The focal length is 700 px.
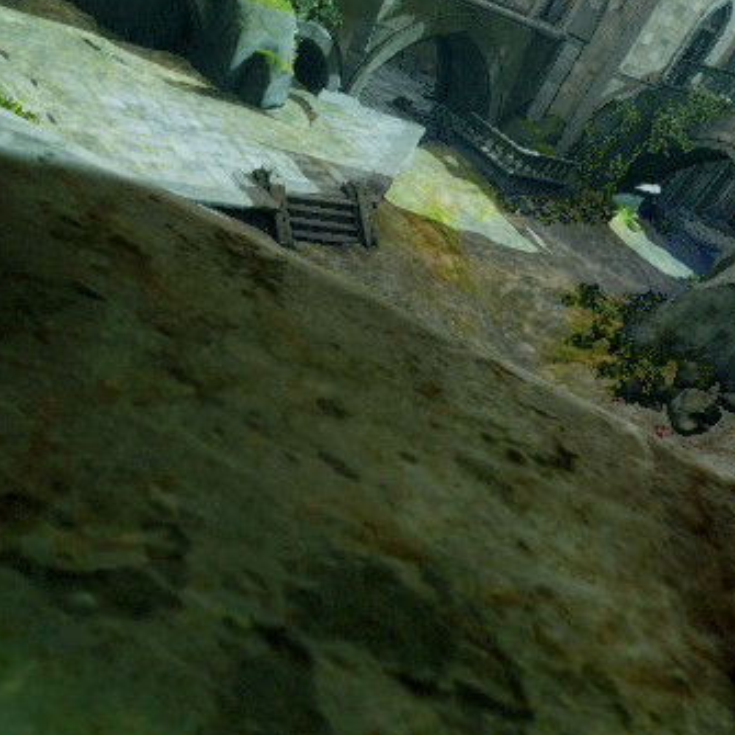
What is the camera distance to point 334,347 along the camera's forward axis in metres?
0.80

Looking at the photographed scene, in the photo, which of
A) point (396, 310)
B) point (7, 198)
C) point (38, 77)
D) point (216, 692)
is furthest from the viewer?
point (38, 77)

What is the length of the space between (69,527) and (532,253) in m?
28.2

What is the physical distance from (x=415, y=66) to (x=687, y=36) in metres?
13.2

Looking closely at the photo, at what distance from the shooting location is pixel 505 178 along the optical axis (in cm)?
3076

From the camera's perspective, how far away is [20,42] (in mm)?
19501

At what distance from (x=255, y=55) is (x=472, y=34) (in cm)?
1072

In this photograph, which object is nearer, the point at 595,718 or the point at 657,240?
the point at 595,718

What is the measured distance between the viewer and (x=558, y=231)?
30705 mm

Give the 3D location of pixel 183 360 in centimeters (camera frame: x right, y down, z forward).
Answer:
(-18, -1, 66)

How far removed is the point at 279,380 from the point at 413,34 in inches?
1197

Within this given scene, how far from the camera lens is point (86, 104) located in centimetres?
1808

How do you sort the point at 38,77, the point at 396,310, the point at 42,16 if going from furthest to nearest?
the point at 42,16, the point at 38,77, the point at 396,310

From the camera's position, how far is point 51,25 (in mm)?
21548

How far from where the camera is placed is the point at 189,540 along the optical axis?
51 centimetres

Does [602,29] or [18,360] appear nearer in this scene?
[18,360]

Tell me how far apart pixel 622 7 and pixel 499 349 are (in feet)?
66.1

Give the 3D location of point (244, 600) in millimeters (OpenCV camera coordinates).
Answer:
(-88, 165, 488)

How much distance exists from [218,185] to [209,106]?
18.5ft

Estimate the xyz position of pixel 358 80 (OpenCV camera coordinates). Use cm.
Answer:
(-47, -1141, 2818)

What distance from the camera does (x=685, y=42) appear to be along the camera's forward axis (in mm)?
32955

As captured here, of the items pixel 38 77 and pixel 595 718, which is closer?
pixel 595 718

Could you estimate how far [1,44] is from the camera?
18817mm
